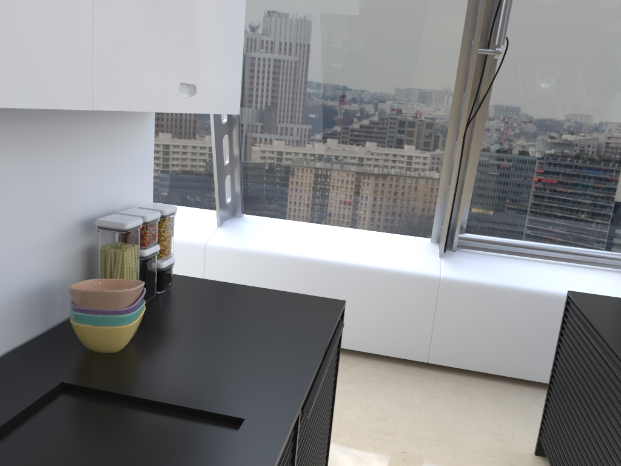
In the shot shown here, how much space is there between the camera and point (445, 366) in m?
3.54

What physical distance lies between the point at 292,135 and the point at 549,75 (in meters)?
1.62

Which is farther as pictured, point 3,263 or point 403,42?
point 403,42

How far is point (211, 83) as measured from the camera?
173 cm

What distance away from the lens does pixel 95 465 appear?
3.51 feet

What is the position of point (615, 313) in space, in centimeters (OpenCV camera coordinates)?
(126, 33, 222)

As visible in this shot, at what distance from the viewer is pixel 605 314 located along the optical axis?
2.19 m

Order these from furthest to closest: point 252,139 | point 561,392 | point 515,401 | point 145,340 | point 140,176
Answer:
1. point 252,139
2. point 515,401
3. point 561,392
4. point 140,176
5. point 145,340

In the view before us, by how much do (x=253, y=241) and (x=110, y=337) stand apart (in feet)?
7.18

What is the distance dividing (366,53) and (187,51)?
1.99 meters

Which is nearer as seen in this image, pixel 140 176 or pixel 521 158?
pixel 140 176

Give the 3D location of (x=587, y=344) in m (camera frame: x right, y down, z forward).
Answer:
(1.11, 0.45, 2.16)

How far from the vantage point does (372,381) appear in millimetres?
3249

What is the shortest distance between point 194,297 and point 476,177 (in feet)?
7.32

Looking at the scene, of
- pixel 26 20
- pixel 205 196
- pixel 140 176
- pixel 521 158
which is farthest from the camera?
pixel 205 196

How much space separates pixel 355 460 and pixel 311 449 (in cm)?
90

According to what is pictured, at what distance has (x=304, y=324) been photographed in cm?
181

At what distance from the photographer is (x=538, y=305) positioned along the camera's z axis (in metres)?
3.22

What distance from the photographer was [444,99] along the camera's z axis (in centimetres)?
332

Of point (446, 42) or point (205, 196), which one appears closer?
point (446, 42)

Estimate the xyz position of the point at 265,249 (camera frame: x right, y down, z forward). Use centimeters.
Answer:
(-30, 11, 354)

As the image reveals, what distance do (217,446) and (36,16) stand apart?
910mm

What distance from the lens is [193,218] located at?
12.7ft
